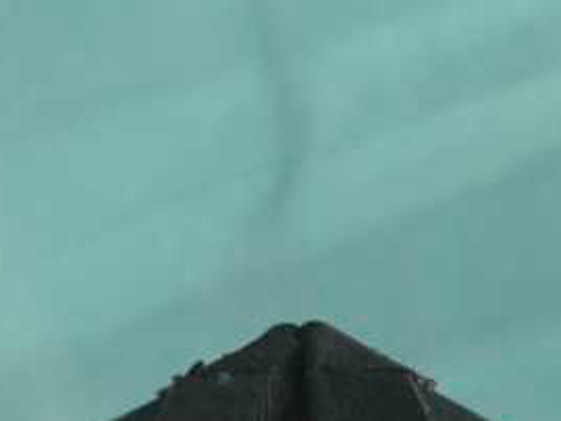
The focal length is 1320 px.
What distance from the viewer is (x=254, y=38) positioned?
1.395 feet

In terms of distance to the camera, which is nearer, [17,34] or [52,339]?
[17,34]

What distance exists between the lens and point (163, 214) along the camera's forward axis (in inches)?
17.29

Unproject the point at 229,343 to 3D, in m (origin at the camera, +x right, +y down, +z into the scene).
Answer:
(-0.018, 0.047, 0.466)

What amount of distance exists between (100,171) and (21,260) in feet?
0.129

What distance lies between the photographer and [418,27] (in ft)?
1.446

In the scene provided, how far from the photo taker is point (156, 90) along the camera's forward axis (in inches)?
16.63

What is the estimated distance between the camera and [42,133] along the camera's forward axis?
417 millimetres

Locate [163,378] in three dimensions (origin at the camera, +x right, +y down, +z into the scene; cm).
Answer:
(-1.3, 1.8, 14.1)

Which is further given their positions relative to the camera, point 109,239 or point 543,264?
point 543,264

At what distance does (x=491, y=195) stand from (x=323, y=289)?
0.069m

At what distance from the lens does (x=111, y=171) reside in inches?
16.86

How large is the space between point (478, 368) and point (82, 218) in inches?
6.54

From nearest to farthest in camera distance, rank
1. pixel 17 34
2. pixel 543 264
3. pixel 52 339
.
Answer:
pixel 17 34 → pixel 52 339 → pixel 543 264

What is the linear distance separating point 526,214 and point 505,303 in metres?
0.036

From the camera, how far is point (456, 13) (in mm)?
443

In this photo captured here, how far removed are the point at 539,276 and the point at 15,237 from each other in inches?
7.63

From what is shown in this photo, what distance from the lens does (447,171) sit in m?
0.465

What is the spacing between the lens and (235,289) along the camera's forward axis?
458 mm

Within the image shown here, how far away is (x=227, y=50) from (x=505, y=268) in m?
0.138

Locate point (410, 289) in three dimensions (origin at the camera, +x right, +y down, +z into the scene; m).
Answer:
(0.047, 0.029, 0.479)

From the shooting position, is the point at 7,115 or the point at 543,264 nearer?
the point at 7,115

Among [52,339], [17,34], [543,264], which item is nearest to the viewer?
[17,34]
